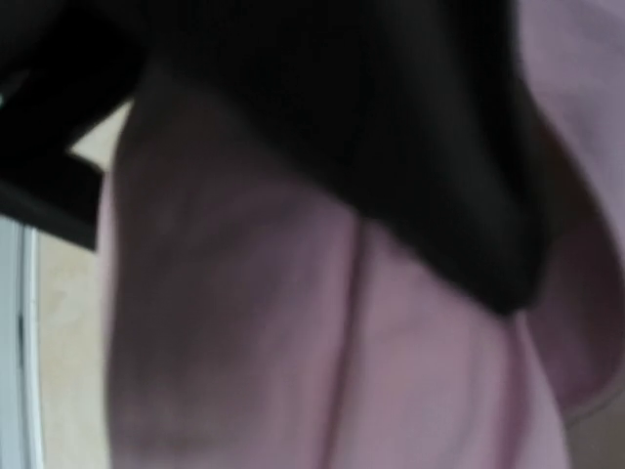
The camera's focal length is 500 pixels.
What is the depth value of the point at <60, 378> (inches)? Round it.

7 inches

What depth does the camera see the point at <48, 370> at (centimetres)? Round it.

17 centimetres

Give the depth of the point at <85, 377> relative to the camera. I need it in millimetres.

161 millimetres

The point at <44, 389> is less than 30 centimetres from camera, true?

Yes

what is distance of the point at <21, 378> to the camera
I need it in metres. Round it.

0.18 metres

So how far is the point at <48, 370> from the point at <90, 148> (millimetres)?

87 millimetres

